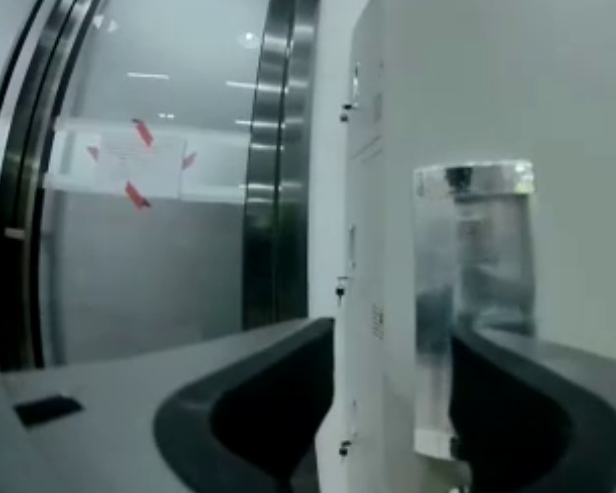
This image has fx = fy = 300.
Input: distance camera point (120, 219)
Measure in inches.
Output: About 38.7 inches
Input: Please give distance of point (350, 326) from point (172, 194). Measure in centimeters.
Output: About 69.1 centimeters
